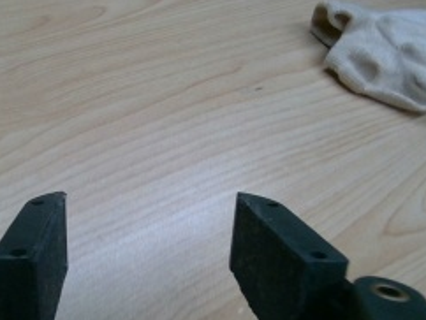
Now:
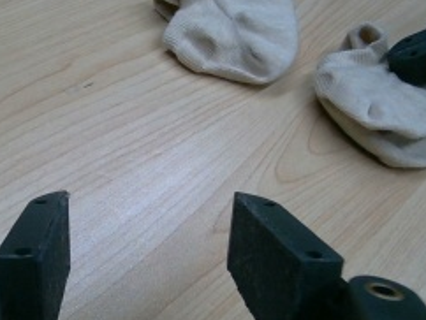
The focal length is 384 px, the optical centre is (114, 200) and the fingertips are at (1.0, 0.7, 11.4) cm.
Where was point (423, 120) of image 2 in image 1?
out of view
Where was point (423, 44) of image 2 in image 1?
out of view
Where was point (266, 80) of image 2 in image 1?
out of view
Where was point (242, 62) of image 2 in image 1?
[402, 89]
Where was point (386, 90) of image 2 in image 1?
out of view
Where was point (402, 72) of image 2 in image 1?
out of view
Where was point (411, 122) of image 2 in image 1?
out of view
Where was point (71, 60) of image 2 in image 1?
[240, 64]
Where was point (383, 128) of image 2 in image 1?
out of view
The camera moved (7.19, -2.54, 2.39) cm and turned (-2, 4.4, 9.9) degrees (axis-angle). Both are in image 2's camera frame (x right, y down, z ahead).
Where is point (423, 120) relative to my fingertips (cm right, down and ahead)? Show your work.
Match in image 1: out of view, so can't triangulate
Estimated depth ≈ 18.8 cm
Right of the camera ≈ 15.3 cm
Down from the camera ≈ -4.0 cm
From the fingertips = (right, down, depth) - fingertips = (15.3, -4.0, 18.8) - (1.0, 0.7, 11.4) = (14.3, -4.7, 7.4) cm
Would closing now pinch that exact spot? no
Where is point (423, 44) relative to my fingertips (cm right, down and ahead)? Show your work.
Match in image 1: out of view, so can't triangulate
Estimated depth ≈ 20.6 cm
Right of the camera ≈ 16.8 cm
Down from the camera ≈ -8.5 cm
From the fingertips = (right, down, depth) - fingertips = (16.8, -8.5, 20.6) - (1.0, 0.7, 11.4) = (15.8, -9.2, 9.2) cm
Would closing now pinch that exact spot? no
